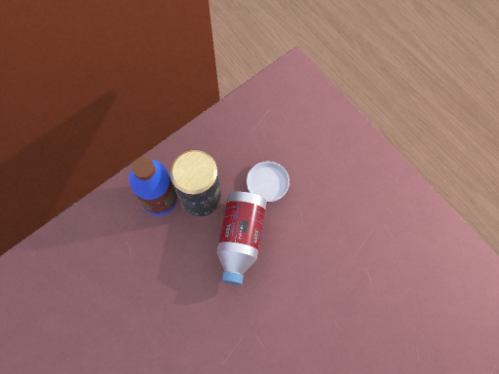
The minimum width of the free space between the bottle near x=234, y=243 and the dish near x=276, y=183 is 0.5 centimetres.
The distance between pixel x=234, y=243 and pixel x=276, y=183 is 14.0 centimetres.
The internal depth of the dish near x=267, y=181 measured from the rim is 0.9 centimetres.
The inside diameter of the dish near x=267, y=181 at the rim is 6.6 centimetres.
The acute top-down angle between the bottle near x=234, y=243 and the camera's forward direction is 11 degrees.
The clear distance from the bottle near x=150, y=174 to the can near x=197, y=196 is 0.5 centimetres.
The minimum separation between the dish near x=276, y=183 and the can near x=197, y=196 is 4.2 centimetres.
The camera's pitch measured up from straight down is 19 degrees.
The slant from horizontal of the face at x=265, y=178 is 0 degrees.
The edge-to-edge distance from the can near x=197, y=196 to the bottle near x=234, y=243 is 1.2 centimetres.
